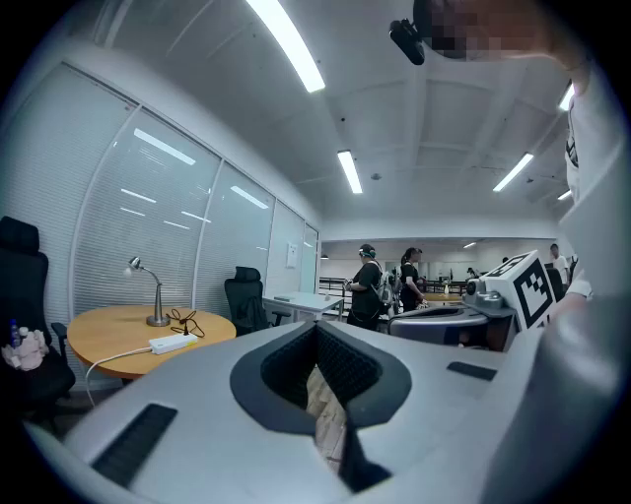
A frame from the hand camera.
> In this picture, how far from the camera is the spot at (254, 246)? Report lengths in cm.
201.8
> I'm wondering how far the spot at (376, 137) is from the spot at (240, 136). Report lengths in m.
2.322
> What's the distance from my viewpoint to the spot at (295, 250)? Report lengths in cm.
305.3
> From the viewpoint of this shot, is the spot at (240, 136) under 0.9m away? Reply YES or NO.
NO
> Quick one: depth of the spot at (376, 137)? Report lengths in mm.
2251
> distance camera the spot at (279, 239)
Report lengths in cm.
256.5
